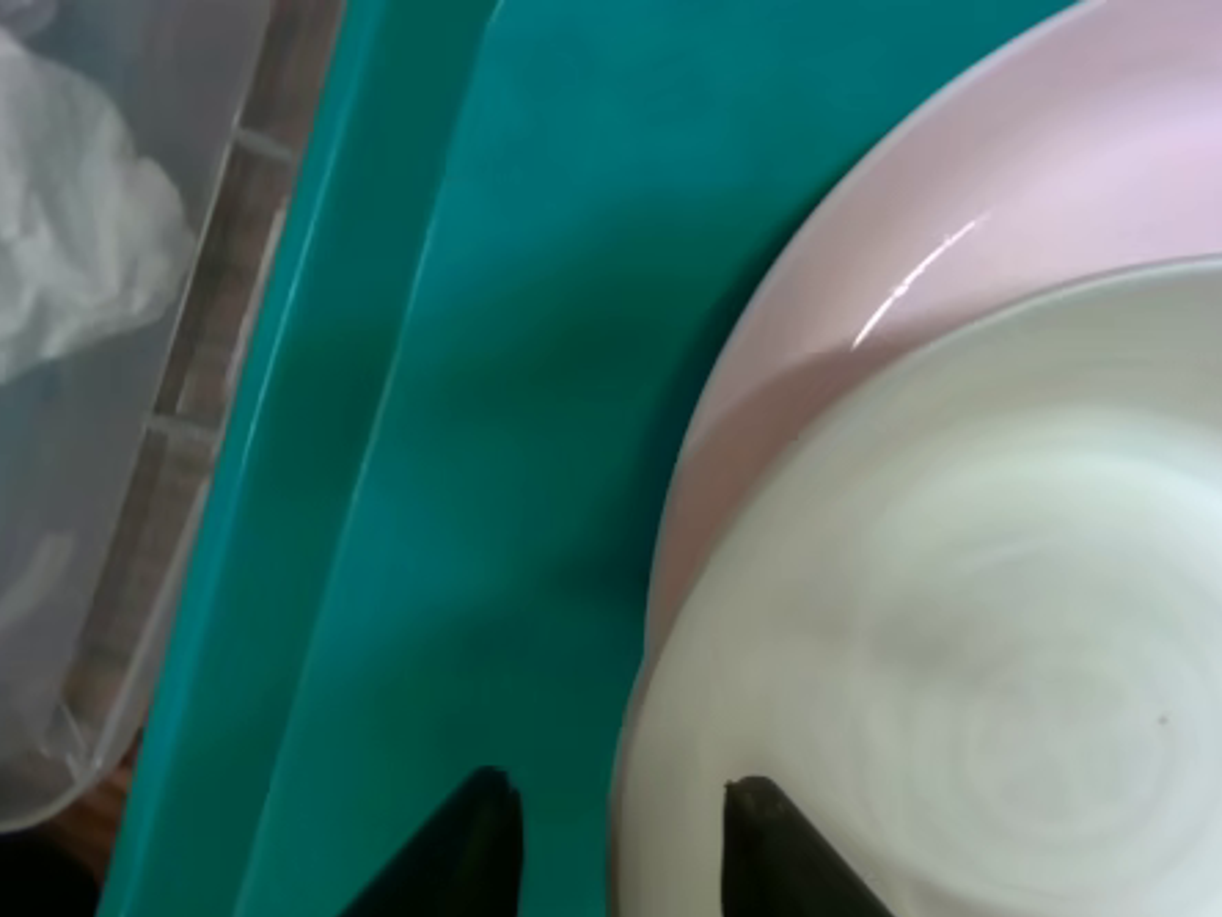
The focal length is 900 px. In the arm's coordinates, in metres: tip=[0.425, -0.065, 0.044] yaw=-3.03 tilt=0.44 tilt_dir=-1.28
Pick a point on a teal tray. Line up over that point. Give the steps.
Teal tray: at (576, 155)
Spot straight below the gripper: (622, 785)
Offset right in the picture ≈ -0.011 m
Offset up in the picture ≈ 0.086 m
Picture right, in the arm's axes = (cos(yaw), sin(yaw)) = (cos(-3.03), sin(-3.03)) = (-0.994, -0.111)
Picture up, in the arm's axes = (-sin(yaw), cos(yaw)) = (0.111, -0.994)
Move = offset right × picture right + offset up × picture up = -0.011 × (-0.994, -0.111) + 0.086 × (0.111, -0.994) = (0.020, -0.084) m
Target = tip + move = (0.425, -0.065) + (0.020, -0.084) = (0.445, -0.149) m
Length of the move = √(0.020² + (-0.084)²) = 0.086 m
Lined up before the move (within 0.02 m)? 0.086 ≥ 0.02, so no
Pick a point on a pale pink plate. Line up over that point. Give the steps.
Pale pink plate: at (1182, 128)
Spot straight below the gripper: (622, 785)
Offset right in the picture ≈ 0.072 m
Offset up in the picture ≈ 0.083 m
Picture right, in the arm's axes = (cos(yaw), sin(yaw)) = (cos(-3.03), sin(-3.03)) = (-0.994, -0.111)
Picture up, in the arm's axes = (-sin(yaw), cos(yaw)) = (0.111, -0.994)
Move = offset right × picture right + offset up × picture up = 0.072 × (-0.994, -0.111) + 0.083 × (0.111, -0.994) = (-0.062, -0.090) m
Target = tip + move = (0.425, -0.065) + (-0.062, -0.090) = (0.363, -0.155) m
Length of the move = √((-0.062)² + (-0.090)²) = 0.109 m
Lined up before the move (within 0.02 m)? 0.109 ≥ 0.02, so no
